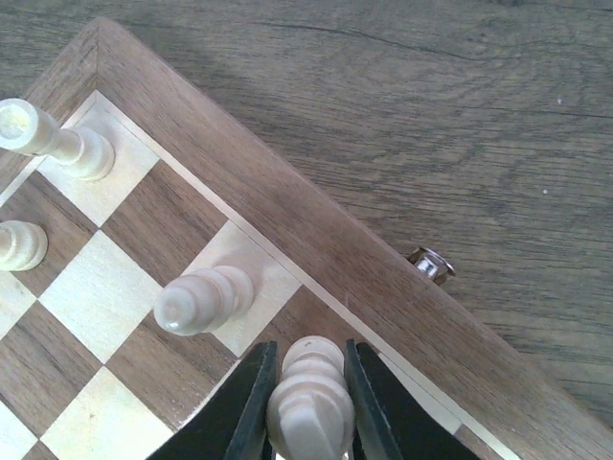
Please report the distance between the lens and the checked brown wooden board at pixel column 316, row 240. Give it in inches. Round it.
The depth is 5 in.
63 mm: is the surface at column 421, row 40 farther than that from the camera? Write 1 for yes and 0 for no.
1
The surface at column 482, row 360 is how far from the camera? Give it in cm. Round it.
About 11 cm from the camera.
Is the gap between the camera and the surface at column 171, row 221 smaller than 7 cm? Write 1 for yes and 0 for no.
0
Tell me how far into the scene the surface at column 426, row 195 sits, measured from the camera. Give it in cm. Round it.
14 cm.
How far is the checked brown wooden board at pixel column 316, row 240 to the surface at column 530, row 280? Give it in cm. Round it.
Roughly 8 cm in a straight line.
